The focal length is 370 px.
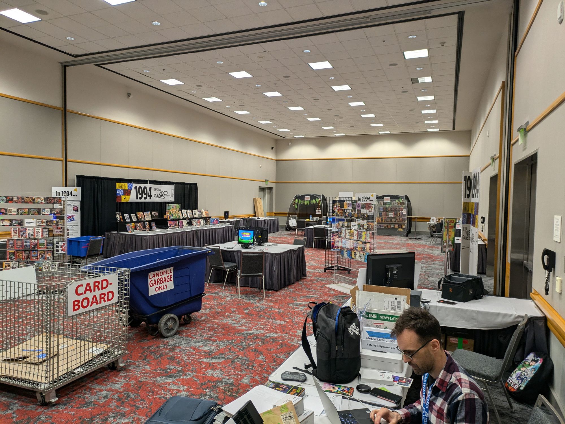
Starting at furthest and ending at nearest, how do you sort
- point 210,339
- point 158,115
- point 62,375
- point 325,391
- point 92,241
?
1. point 158,115
2. point 92,241
3. point 210,339
4. point 62,375
5. point 325,391

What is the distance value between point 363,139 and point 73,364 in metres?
18.5

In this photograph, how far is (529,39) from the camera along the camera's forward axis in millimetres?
4273

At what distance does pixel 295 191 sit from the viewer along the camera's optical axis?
21438 mm

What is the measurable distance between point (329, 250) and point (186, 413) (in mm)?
9738

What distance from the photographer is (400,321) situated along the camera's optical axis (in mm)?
1679

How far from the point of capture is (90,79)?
33.8ft

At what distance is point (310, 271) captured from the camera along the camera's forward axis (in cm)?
870

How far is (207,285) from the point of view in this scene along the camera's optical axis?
24.0 feet

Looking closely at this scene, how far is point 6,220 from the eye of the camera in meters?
6.80

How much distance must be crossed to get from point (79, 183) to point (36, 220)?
10.2 feet

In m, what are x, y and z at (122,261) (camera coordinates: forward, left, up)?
(4.71, 2.05, -0.63)

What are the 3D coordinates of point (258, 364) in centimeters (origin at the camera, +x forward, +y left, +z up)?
(383, 25, -159)

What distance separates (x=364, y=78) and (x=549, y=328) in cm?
823

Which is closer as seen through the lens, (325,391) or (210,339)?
(325,391)

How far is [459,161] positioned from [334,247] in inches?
499

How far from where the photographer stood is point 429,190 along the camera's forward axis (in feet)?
61.3

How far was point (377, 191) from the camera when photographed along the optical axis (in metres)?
19.8

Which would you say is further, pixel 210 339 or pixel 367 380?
pixel 210 339

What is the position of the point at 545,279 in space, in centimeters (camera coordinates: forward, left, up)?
(322, -231, -59)

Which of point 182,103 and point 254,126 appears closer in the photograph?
point 182,103

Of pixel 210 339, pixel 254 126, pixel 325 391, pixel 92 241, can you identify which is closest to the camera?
pixel 325 391

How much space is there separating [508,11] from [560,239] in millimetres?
5185
